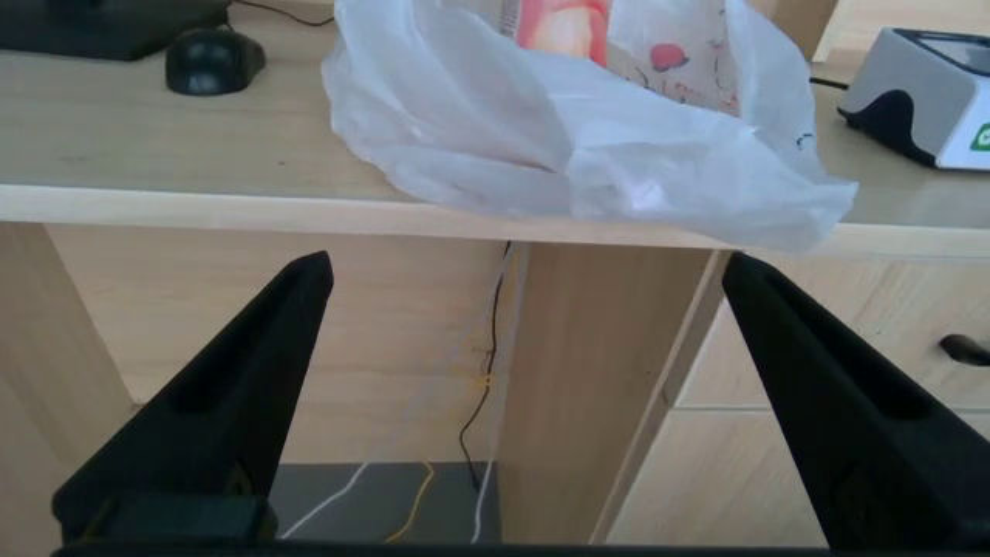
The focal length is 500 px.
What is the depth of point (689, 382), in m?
0.34
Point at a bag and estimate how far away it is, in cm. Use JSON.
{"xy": [621, 155], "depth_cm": 15.2}
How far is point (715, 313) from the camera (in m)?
0.30
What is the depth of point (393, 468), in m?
1.10
